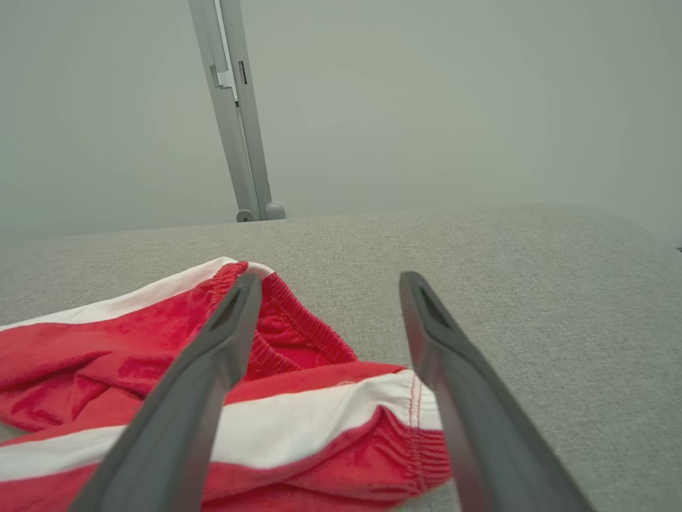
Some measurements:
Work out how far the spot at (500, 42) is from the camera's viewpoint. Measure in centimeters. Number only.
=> 56.3
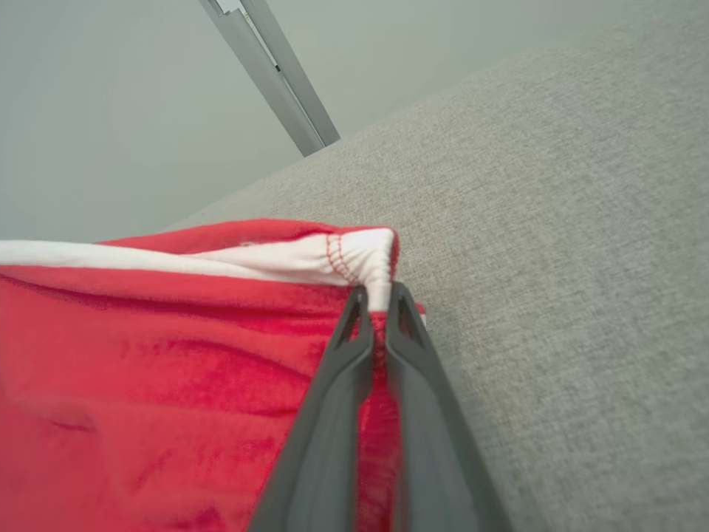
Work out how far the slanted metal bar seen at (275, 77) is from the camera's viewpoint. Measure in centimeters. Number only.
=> 52.7
